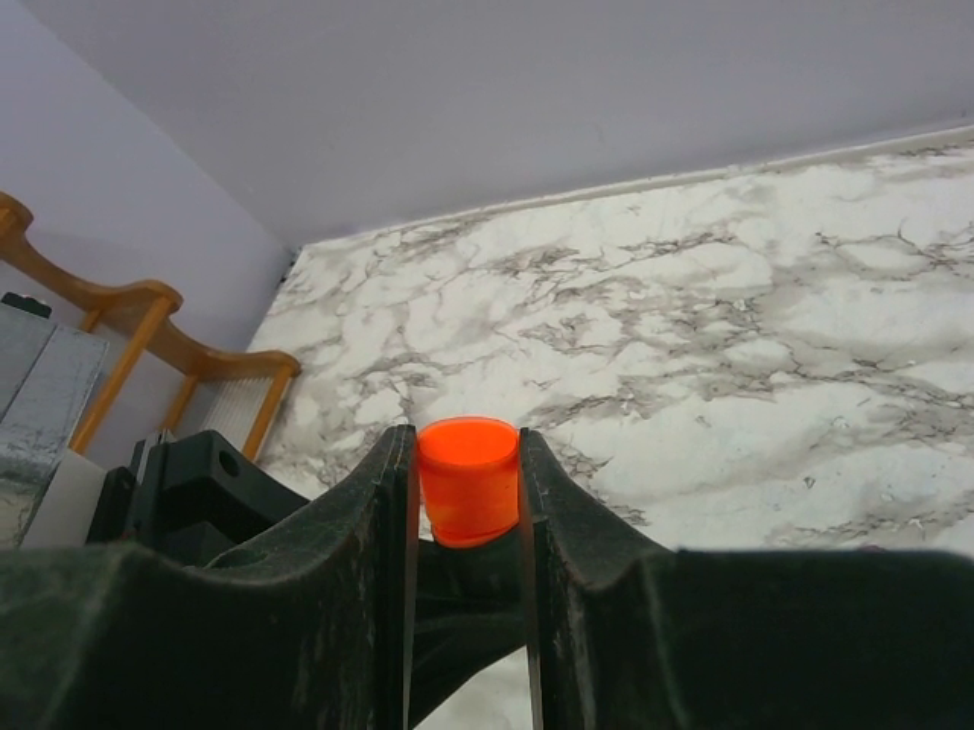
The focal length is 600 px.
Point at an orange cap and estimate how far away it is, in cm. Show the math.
Position in the image: (467, 455)
Edges: (468, 417), (468, 546)
Apparent size = 546 − 417 = 129 px
Physical size ≈ 3.2 cm
Distance from the camera = focal length × physical size ÷ apparent size = 600 × 3.2 ÷ 129 = 14.9 cm
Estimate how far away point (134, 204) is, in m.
0.704
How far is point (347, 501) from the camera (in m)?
0.097
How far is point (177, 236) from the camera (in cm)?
74.6
